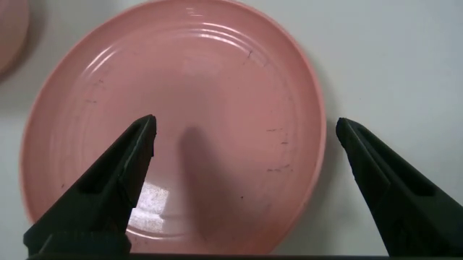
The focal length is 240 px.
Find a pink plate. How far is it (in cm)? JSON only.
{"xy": [217, 72], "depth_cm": 16.7}
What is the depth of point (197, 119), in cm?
15.8
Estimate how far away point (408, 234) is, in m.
0.072
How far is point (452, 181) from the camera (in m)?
0.128
